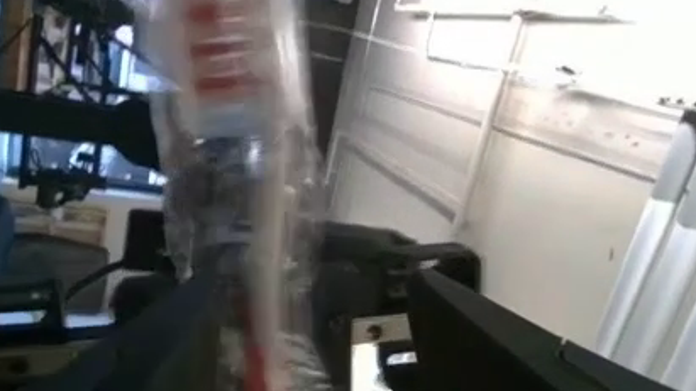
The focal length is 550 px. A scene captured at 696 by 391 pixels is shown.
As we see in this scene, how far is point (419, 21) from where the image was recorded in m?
4.178

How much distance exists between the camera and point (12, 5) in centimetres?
147.2

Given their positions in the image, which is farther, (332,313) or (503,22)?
(503,22)

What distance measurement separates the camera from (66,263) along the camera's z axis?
10.499 ft

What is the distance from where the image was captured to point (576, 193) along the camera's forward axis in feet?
8.902

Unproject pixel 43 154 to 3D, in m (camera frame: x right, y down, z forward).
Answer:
(-1.066, -0.142, 1.794)

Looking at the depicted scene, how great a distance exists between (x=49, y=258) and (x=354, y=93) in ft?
9.684

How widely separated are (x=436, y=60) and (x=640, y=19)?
171.8 centimetres

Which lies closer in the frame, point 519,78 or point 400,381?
point 400,381

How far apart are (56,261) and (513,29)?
2.989 meters

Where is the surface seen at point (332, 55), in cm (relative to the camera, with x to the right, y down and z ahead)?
(-15.0, -123.3, 485.2)

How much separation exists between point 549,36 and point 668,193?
48.19 inches

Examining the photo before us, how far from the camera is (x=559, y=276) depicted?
2751mm

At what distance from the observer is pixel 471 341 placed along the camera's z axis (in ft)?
0.271

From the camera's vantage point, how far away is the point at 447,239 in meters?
3.597

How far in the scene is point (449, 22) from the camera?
382.5 centimetres

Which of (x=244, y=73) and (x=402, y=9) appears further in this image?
(x=402, y=9)
